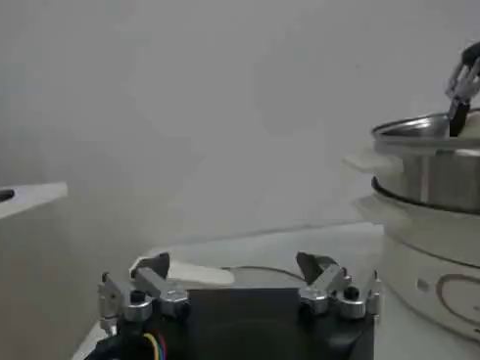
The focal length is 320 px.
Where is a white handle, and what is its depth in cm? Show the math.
Location: (367, 161)
Endpoints: (343, 157), (401, 165)
Size in pixels = √((401 − 343)² + (165 − 157)²) = 59 px
Actual size ≈ 6.8 cm
Depth = focal length × actual size / size in pixels = 320 × 6.8 / 59 = 36.9 cm
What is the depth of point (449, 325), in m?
0.344
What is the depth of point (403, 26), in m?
0.621
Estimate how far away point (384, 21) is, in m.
0.621
